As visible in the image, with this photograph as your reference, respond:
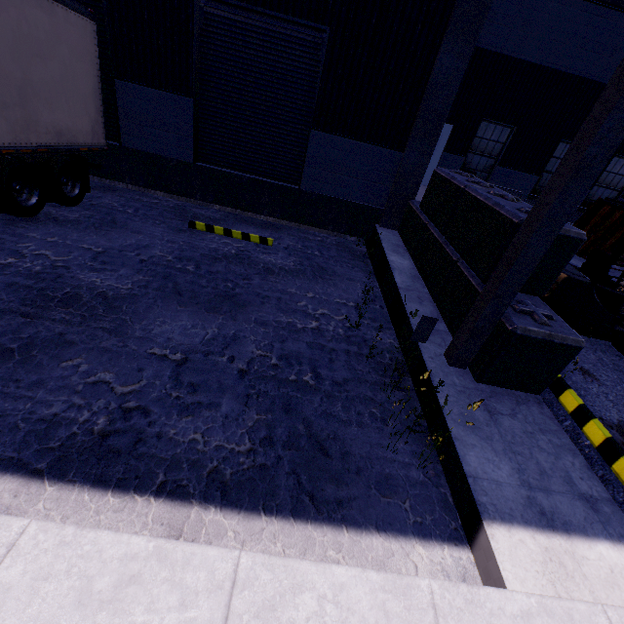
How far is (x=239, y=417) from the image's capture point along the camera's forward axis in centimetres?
340

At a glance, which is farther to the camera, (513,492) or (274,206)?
(274,206)

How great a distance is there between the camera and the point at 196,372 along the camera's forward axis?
382 cm

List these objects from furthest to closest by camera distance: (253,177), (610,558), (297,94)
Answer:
1. (253,177)
2. (297,94)
3. (610,558)

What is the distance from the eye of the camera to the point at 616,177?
13.8 metres

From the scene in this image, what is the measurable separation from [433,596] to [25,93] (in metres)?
9.22

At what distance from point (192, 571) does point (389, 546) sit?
1640 millimetres

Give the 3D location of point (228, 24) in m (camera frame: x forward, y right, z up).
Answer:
(7.18, -1.92, 6.60)

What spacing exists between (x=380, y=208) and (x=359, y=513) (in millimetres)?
8063

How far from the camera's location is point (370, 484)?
10.1 feet

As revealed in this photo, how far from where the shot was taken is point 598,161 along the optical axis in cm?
290

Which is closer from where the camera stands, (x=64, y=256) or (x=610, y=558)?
(x=610, y=558)

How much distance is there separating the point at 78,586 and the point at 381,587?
5.69 ft

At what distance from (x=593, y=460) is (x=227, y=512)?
12.8 feet

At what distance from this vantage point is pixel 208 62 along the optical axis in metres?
7.58

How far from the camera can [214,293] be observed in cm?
550

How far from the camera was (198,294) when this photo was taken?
536 cm

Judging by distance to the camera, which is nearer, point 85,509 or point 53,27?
point 85,509

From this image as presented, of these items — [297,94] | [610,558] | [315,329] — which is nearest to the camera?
[610,558]

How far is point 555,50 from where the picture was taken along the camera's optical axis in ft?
37.6

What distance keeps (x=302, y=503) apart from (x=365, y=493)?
0.62 meters

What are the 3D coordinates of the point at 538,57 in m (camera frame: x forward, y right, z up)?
(11.59, 8.42, 9.47)

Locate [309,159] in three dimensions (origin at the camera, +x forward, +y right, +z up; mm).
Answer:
(8453, -66, 4134)
